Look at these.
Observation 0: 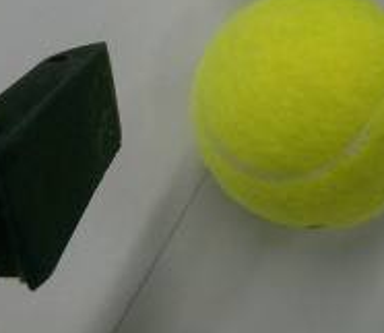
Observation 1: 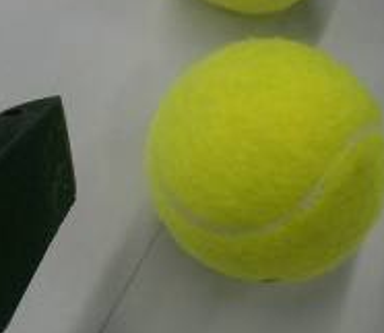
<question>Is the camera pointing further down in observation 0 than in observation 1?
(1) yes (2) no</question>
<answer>(1)</answer>
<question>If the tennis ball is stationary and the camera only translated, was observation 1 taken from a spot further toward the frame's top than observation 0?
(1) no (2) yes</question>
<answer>(2)</answer>
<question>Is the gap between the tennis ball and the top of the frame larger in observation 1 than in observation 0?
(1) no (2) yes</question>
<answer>(2)</answer>
